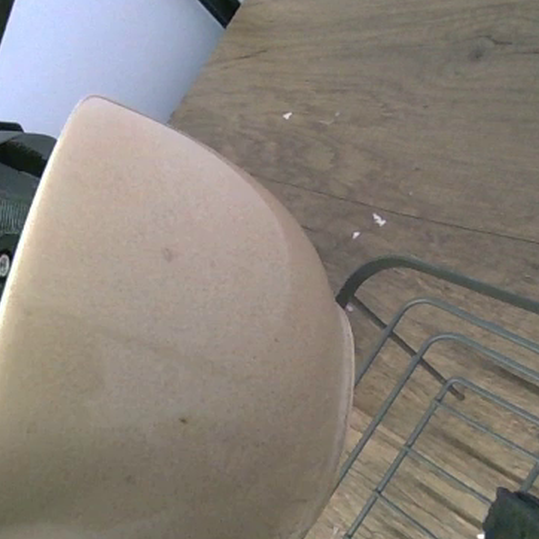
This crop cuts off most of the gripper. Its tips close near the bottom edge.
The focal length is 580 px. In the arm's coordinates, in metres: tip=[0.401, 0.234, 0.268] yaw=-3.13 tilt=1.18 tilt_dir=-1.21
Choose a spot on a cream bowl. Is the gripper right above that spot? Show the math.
Cream bowl: pixel (164, 404)
Going straight down, the gripper lands at: (215, 523)
Offset right in the image ≈ 0.007 m (as if seen from straight overhead; perspective puts the point's pixel left of the landing spot)
Offset up in the image ≈ 0.011 m
Image right, in the arm's axes = (cos(yaw), sin(yaw)) = (cos(-3.13), sin(-3.13)) = (-1.000, -0.012)
Image up, in the arm's axes = (-sin(yaw), cos(yaw)) = (0.012, -1.000)
Move = offset right * image right + offset up * image up = 0.007 * (-1.000, -0.012) + 0.011 * (0.012, -1.000) = (-0.007, -0.011) m
Target = tip + move = (0.401, 0.234) + (-0.007, -0.011) = (0.394, 0.223) m
Length of the move = sqrt((-0.007)^2 + (-0.011)^2) = 0.013 m
Lined up (within 0.02 m)? 0.013 < 0.02, so yes
